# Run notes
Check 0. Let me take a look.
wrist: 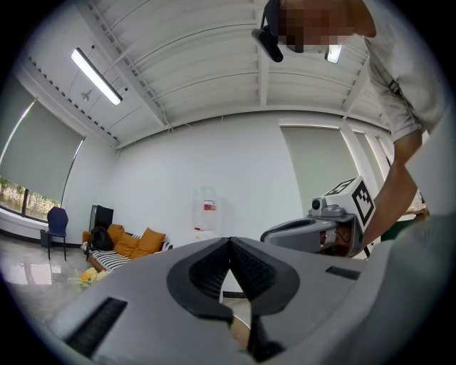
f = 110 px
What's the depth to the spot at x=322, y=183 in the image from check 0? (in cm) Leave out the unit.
129
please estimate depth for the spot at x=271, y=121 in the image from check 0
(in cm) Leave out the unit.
172
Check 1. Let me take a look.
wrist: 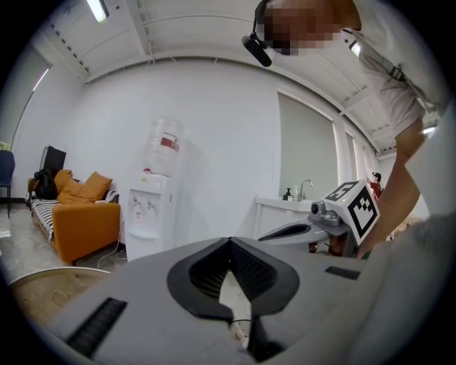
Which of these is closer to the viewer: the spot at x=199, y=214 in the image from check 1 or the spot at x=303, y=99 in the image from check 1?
spot at x=199, y=214 in the image from check 1
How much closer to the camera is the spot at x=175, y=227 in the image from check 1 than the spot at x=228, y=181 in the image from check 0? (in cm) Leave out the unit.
53
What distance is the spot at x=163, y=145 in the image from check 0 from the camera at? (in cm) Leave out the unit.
201
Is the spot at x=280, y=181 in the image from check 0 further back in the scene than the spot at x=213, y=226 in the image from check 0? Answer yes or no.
yes
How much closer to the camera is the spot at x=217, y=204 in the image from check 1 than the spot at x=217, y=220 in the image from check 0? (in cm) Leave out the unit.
21
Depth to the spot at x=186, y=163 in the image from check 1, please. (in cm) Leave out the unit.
99
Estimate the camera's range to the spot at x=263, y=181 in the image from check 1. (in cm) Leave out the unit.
107
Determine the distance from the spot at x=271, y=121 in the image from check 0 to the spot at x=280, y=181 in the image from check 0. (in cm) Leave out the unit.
116
